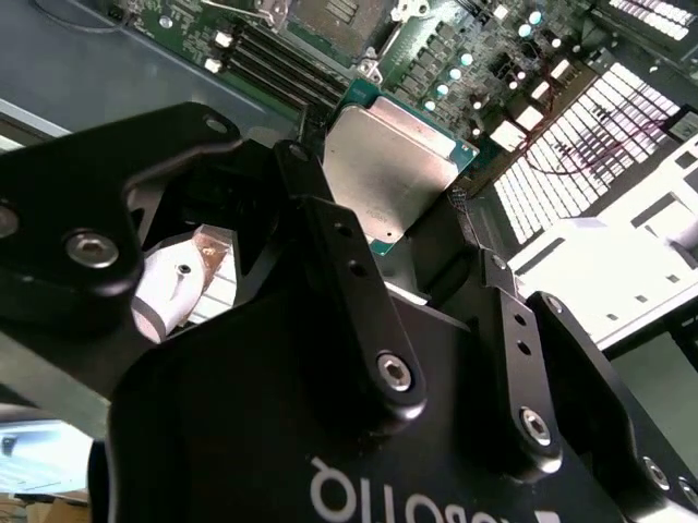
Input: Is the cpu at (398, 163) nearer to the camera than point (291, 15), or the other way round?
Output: the cpu at (398, 163)
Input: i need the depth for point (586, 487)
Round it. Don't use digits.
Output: eight centimetres
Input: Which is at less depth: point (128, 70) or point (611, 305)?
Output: point (128, 70)
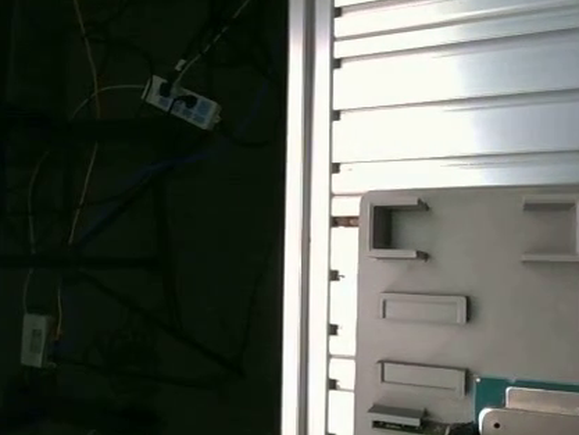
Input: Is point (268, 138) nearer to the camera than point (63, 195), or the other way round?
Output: point (268, 138)
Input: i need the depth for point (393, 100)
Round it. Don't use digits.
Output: thirty-seven centimetres
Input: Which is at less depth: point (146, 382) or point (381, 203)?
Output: point (381, 203)
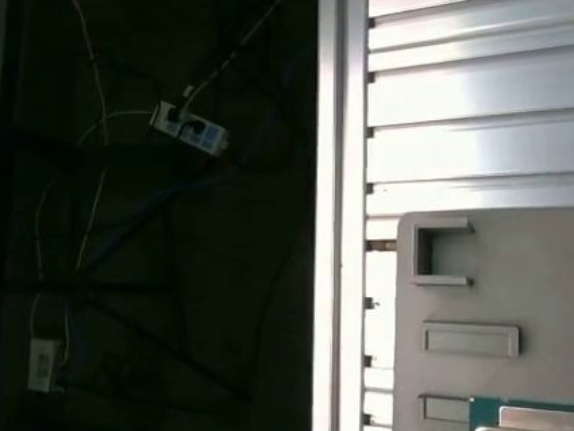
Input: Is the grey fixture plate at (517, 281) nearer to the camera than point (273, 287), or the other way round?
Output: the grey fixture plate at (517, 281)
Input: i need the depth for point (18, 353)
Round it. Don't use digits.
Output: one hundred fifty-three centimetres
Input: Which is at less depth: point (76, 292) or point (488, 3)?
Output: point (488, 3)
